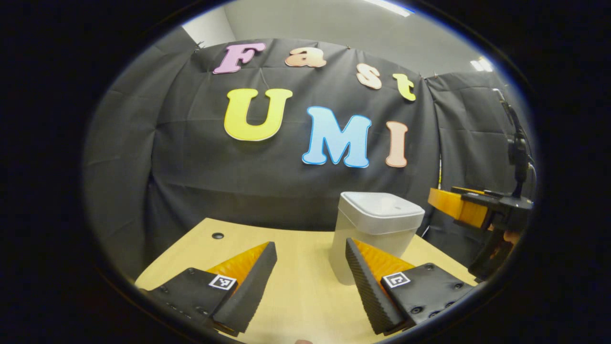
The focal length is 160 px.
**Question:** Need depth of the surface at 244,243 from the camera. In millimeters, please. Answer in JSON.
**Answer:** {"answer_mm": 555}

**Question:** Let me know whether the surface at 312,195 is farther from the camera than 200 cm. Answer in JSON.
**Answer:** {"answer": false}

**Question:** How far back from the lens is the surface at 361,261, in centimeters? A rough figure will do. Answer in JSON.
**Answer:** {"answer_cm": 10}

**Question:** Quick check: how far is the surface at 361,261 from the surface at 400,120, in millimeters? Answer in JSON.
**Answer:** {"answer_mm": 969}

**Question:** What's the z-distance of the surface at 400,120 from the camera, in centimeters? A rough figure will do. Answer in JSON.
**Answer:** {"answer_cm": 75}

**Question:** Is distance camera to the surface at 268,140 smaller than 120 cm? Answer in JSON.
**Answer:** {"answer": true}

